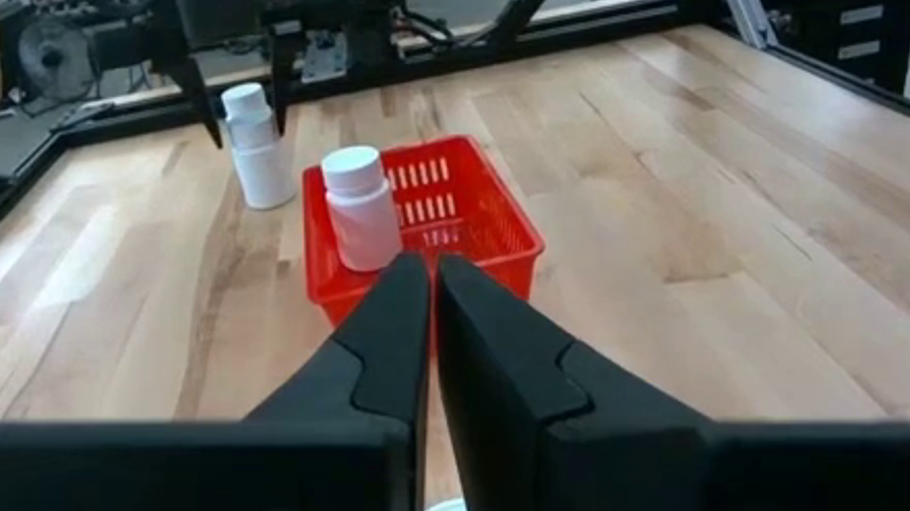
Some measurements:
> How much more forward travel do the fingers need to be level with the basket seen at 478,201, in cm? Number only.
27.6
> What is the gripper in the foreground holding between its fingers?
Nothing, as far as can be seen
> The basket seen at 478,201 — left of the gripper or not? (Y/N)
N
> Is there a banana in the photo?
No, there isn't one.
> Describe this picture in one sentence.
A black gripper points over a wooden tabletop toward a red plastic basket with a white bottle in it, while another white bottle stands nearby by a second robot arm.
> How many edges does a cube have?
A cube has 12 edges.
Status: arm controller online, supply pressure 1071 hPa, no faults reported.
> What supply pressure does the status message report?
The reported supply pressure is 1071 hPa.
